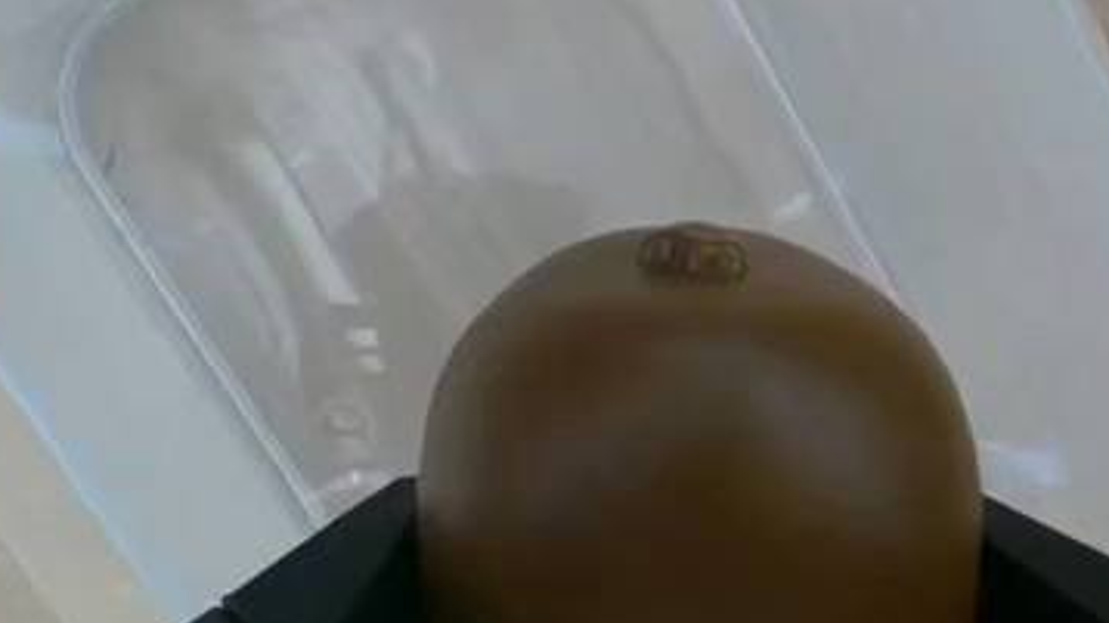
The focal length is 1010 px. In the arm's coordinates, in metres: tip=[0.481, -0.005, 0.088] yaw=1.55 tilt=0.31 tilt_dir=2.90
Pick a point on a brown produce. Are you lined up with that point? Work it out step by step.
Brown produce: pixel (701, 488)
Where the gripper would land: (702, 538)
Gap right in the image: about -0.004 m
Gap up in the image: about 0.011 m
Image right, in the arm's axes = (cos(yaw), sin(yaw)) = (cos(1.55), sin(1.55)) = (0.021, 1.000)
Image up, in the arm's axes = (-sin(yaw), cos(yaw)) = (-1.000, 0.021)
Move = gap right * image right + gap up * image up = -0.004 * (0.021, 1.000) + 0.011 * (-1.000, 0.021) = (-0.011, -0.004) m
New position = tip + move = (0.481, -0.005) + (-0.011, -0.004) = (0.470, -0.009) m
Length of the move = sqrt((-0.011)^2 + (-0.004)^2) = 0.012 m
Lined up (within 0.02 m)? 0.012 < 0.02, so yes
